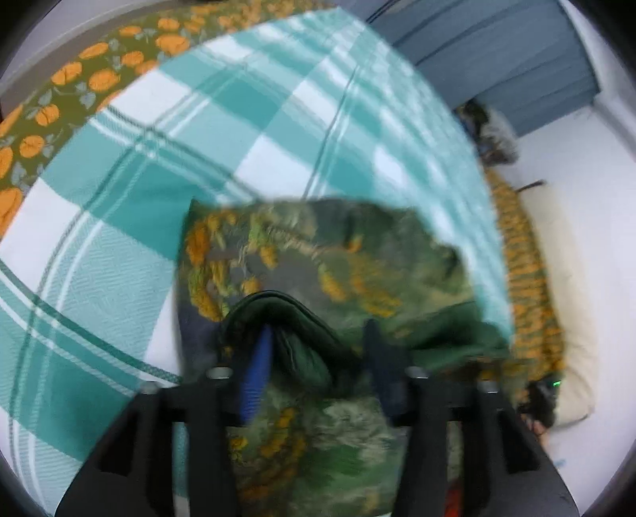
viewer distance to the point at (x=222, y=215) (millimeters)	147
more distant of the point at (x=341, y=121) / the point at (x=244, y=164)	point at (x=341, y=121)
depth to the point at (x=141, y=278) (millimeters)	123
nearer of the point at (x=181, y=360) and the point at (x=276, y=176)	point at (x=181, y=360)
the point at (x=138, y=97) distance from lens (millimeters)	137
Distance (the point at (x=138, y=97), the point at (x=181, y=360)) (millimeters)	220
